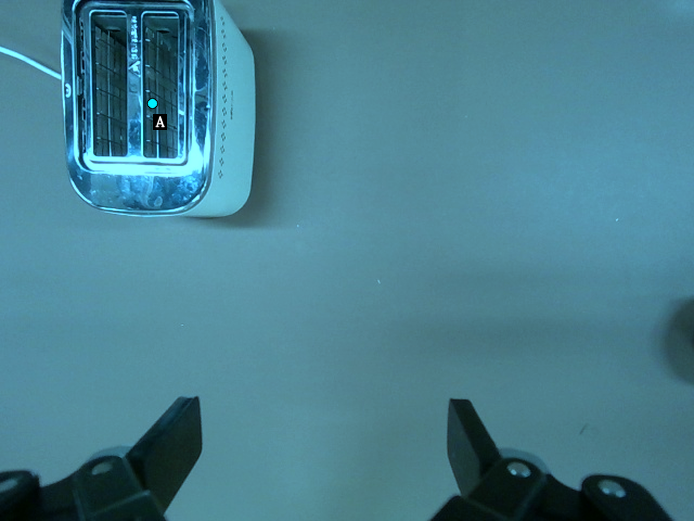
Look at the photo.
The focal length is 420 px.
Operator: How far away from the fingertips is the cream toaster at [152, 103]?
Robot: It measures 41.1cm.
